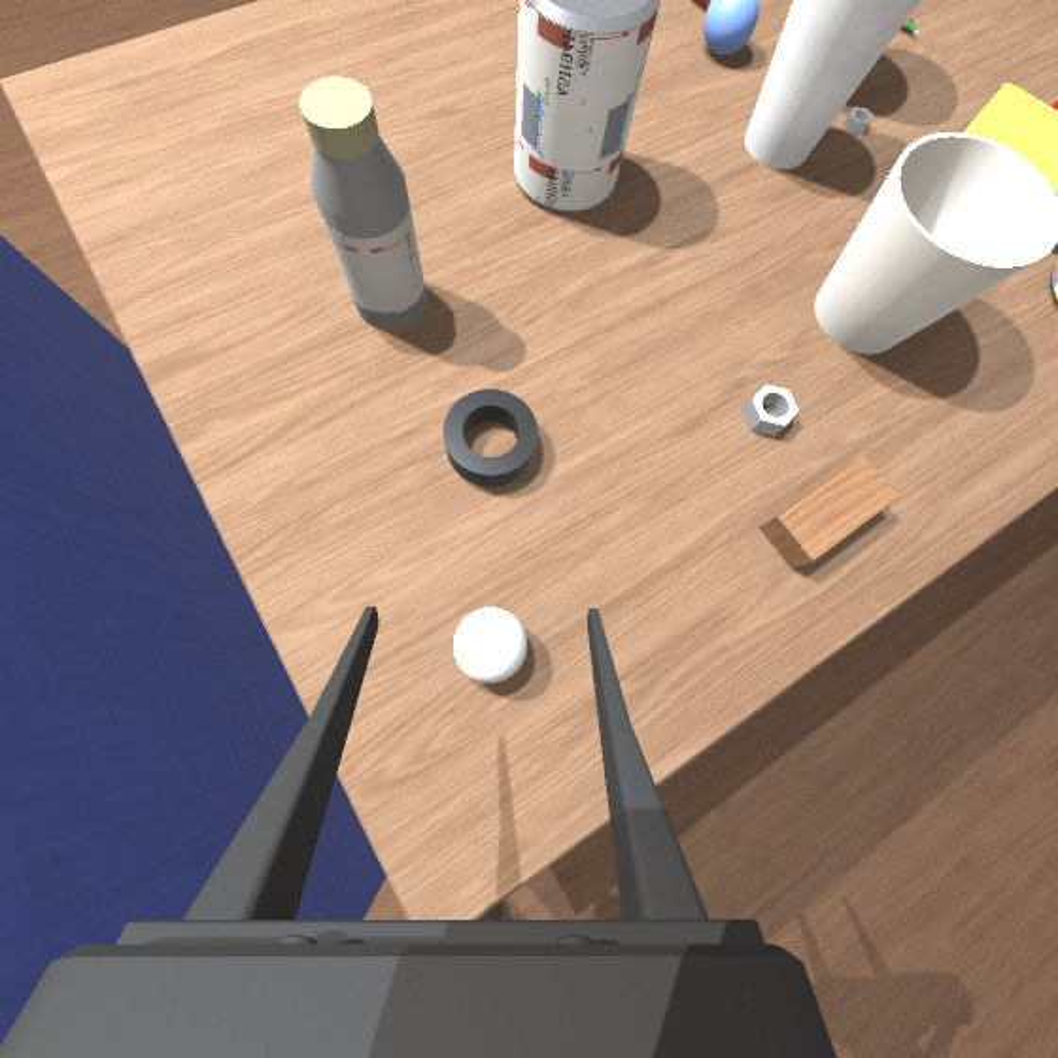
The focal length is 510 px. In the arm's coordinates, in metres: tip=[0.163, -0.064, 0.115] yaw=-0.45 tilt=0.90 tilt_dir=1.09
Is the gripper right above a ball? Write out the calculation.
Ball: pixel (490, 645)
Going straight down, the gripper lands at: (488, 640)
Offset right in the picture ≈ 0.001 m
Offset up in the picture ≈ -0.002 m
Picture right, in the arm's axes = (cos(yaw), sin(yaw)) = (cos(-0.45), sin(-0.45)) = (0.900, -0.435)
Picture up, in the arm's axes = (-sin(yaw), cos(yaw)) = (0.435, 0.900)
Move = offset right × picture right + offset up × picture up = 0.001 × (0.900, -0.435) + (-0.002) × (0.435, 0.900) = (0.000, -0.002) m
Goal = tip + move = (0.163, -0.064) + (0.000, -0.002) = (0.163, -0.066) m
Length of the move = √(0.000² + (-0.002)²) = 0.002 m
Lined up (within 0.02 m)? 0.002 < 0.02, so yes
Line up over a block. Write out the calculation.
Block: pixel (828, 512)
Going straight down, the gripper lands at: (488, 640)
Offset right in the picture ≈ 0.186 m
Offset up in the picture ≈ 0.072 m
Picture right, in the arm's axes = (cos(yaw), sin(yaw)) = (cos(-0.45), sin(-0.45)) = (0.900, -0.435)
Picture up, in the arm's axes = (-sin(yaw), cos(yaw)) = (0.435, 0.900)
Move = offset right × picture right + offset up × picture up = 0.186 × (0.900, -0.435) + 0.072 × (0.435, 0.900) = (0.199, -0.016) m
Goal = tip + move = (0.163, -0.064) + (0.199, -0.016) = (0.362, -0.080) m
Length of the move = √(0.199² + (-0.016)²) = 0.200 m
Already lined up (within 0.02 m)? 0.200 ≥ 0.02, so no
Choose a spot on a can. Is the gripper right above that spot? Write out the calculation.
Can: pixel (577, 95)
Going straight down, the gripper lands at: (488, 640)
Offset right in the picture ≈ 0.041 m
Offset up in the picture ≈ 0.294 m
Picture right, in the arm's axes = (cos(yaw), sin(yaw)) = (cos(-0.45), sin(-0.45)) = (0.900, -0.435)
Picture up, in the arm's axes = (-sin(yaw), cos(yaw)) = (0.435, 0.900)
Move = offset right × picture right + offset up × picture up = 0.041 × (0.900, -0.435) + 0.294 × (0.435, 0.900) = (0.165, 0.247) m
Goal = tip + move = (0.163, -0.064) + (0.165, 0.247) = (0.328, 0.183) m
Length of the move = √(0.165² + 0.247²) = 0.297 m
Lined up (within 0.02 m)? 0.297 ≥ 0.02, so no
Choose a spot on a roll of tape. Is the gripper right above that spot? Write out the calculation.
Roll of tape: pixel (497, 412)
Going straight down, the gripper lands at: (488, 640)
Offset right in the picture ≈ 0.000 m
Offset up in the picture ≈ 0.132 m
Picture right, in the arm's axes = (cos(yaw), sin(yaw)) = (cos(-0.45), sin(-0.45)) = (0.900, -0.435)
Picture up, in the arm's axes = (-sin(yaw), cos(yaw)) = (0.435, 0.900)
Move = offset right × picture right + offset up × picture up = 0.000 × (0.900, -0.435) + 0.132 × (0.435, 0.900) = (0.057, 0.119) m
Goal = tip + move = (0.163, -0.064) + (0.057, 0.119) = (0.220, 0.055) m
Length of the move = √(0.057² + 0.119²) = 0.132 m
Lined up (within 0.02 m)? 0.132 ≥ 0.02, so no
